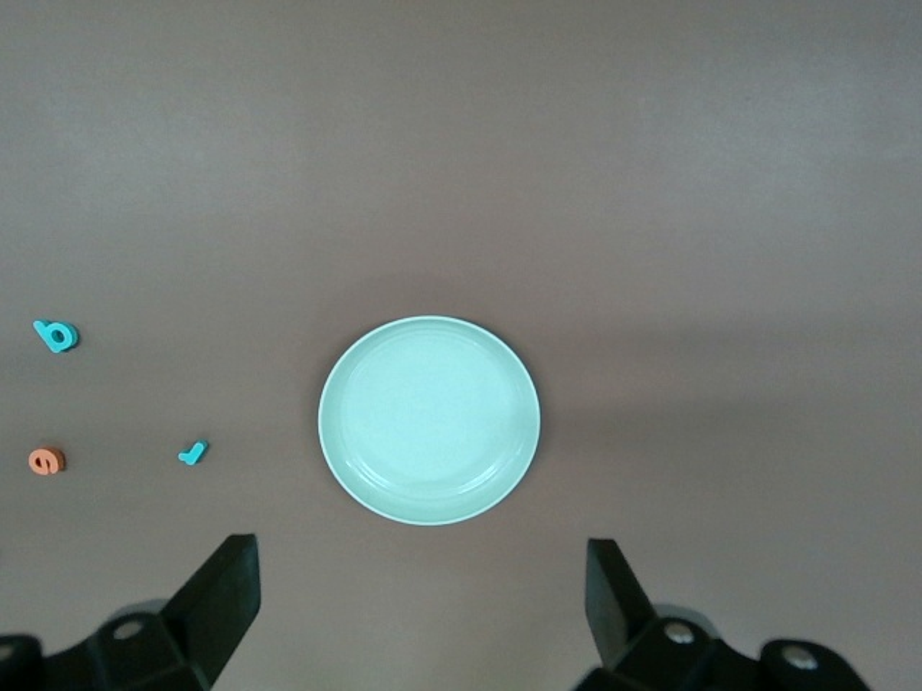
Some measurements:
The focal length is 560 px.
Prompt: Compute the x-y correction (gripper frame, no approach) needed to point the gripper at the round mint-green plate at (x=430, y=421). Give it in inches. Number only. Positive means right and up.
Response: -0.7, -1.9

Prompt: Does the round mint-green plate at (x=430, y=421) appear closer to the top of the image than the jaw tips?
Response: yes

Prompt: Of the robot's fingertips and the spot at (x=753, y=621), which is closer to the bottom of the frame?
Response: the spot at (x=753, y=621)

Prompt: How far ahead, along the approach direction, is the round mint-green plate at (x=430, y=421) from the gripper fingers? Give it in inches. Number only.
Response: 13.8

